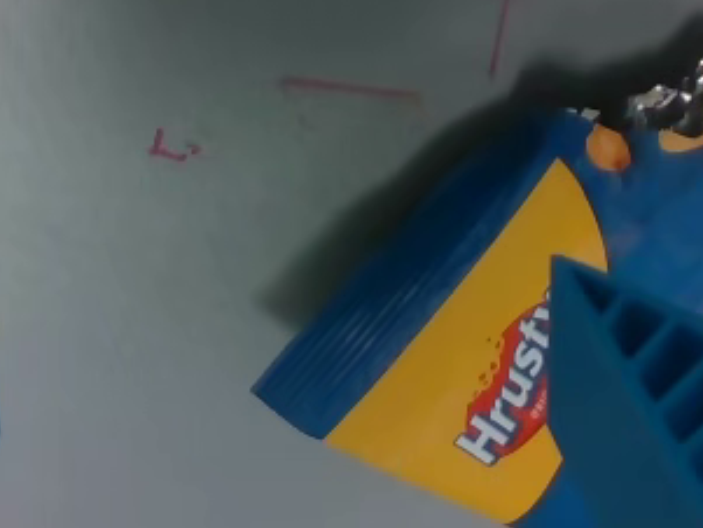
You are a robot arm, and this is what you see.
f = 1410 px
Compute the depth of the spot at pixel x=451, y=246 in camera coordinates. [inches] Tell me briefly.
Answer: It's roughly 11 inches from the lens.
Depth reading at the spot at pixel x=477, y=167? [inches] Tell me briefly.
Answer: The depth is 11 inches.
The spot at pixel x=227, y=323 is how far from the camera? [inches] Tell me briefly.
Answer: It's roughly 13 inches from the lens.
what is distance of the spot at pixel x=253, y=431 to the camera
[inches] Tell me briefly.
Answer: It's 13 inches away.
